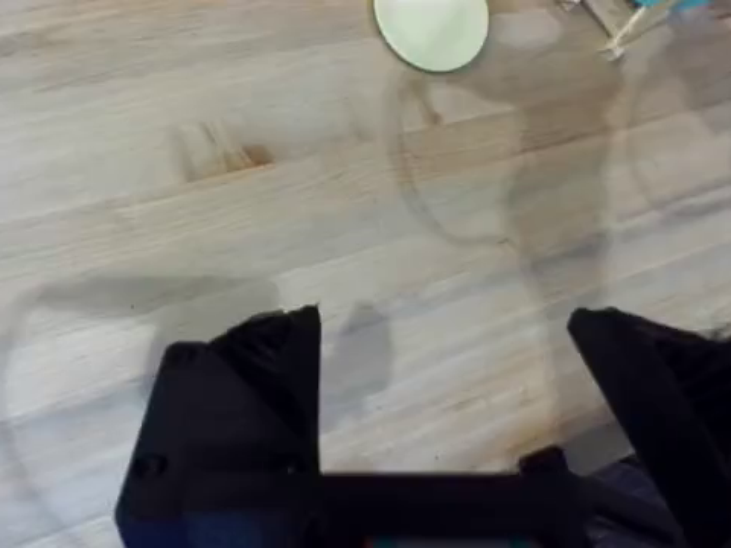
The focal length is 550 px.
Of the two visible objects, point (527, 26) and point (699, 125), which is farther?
point (699, 125)

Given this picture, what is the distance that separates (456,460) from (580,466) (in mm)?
134

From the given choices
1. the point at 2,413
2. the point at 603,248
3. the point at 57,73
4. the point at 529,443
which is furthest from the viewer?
the point at 603,248

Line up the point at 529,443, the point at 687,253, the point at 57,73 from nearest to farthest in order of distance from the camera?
the point at 57,73 < the point at 529,443 < the point at 687,253

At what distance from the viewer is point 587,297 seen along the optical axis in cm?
56.3

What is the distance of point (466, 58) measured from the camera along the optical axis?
52.5 cm

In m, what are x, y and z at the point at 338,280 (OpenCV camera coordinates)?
(-0.023, 0.006, 0.474)

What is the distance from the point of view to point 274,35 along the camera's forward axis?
47.0 cm

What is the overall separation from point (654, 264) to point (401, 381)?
0.30m

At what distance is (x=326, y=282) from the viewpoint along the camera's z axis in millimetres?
470

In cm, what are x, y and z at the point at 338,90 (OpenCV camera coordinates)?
(-2.4, -16.1, 48.7)

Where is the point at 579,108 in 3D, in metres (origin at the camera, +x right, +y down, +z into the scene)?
(0.213, -0.165, 0.576)

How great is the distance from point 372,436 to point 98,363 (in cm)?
23.0

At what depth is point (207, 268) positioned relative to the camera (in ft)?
1.43

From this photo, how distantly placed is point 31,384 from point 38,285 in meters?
0.07

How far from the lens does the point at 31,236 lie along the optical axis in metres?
0.39

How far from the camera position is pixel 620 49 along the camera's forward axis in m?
0.58

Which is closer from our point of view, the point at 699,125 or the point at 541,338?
the point at 541,338

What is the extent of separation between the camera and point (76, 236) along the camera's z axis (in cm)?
40.4

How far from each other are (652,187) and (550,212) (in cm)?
13.0

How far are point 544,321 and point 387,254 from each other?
171 millimetres

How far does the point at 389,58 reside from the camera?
50.6 cm
